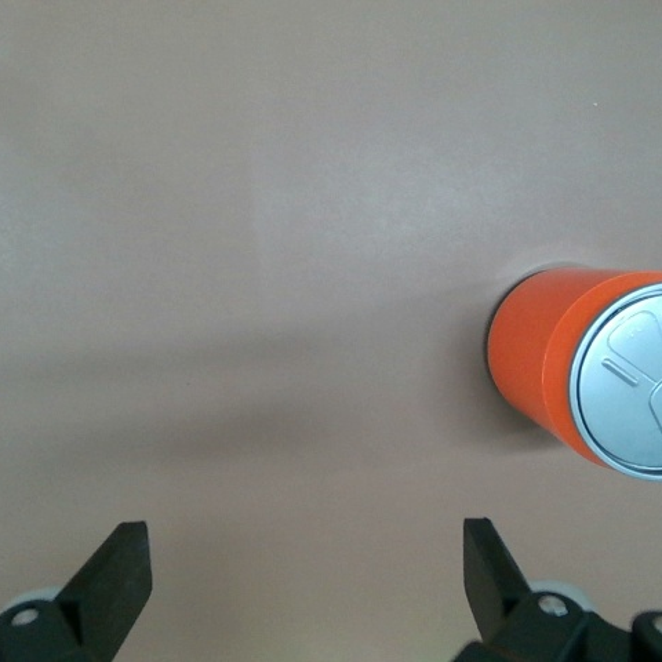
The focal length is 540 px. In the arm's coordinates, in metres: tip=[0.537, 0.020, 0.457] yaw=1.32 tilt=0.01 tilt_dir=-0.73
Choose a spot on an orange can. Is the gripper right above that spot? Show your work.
Orange can: at (640, 366)
Going straight down, the gripper lands at: (331, 335)
Gap right in the picture ≈ 0.260 m
Gap up in the picture ≈ -0.005 m
Picture right, in the arm's axes = (cos(yaw), sin(yaw)) = (cos(1.32), sin(1.32)) = (0.248, 0.969)
Picture up, in the arm's axes = (-sin(yaw), cos(yaw)) = (-0.969, 0.248)
Move = gap right × picture right + gap up × picture up = 0.260 × (0.248, 0.969) + (-0.005) × (-0.969, 0.248) = (0.069, 0.251) m
New position = tip + move = (0.537, 0.020) + (0.069, 0.251) = (0.606, 0.271) m
Distance to move = √(0.069² + 0.251²) = 0.260 m
Lined up (within 0.02 m)? 0.260 ≥ 0.02, so no
